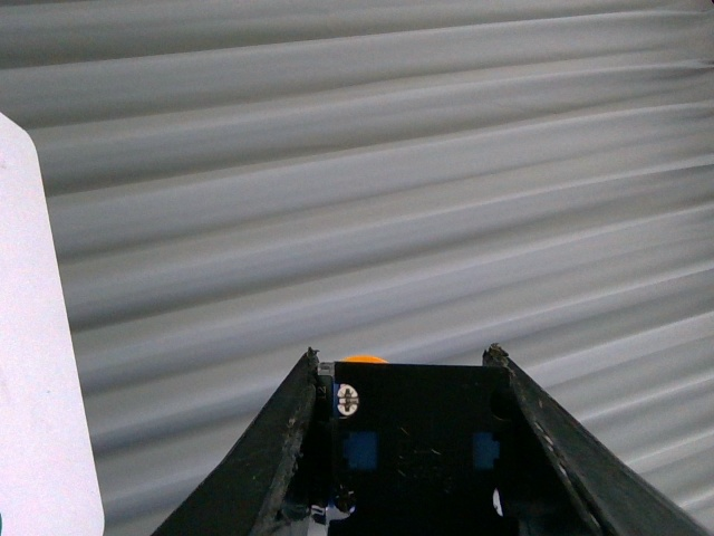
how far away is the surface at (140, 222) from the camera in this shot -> About 0.869 metres
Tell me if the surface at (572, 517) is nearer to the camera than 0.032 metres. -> No
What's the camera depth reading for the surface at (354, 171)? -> About 0.968 metres
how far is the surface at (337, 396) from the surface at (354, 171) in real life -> About 0.921 metres
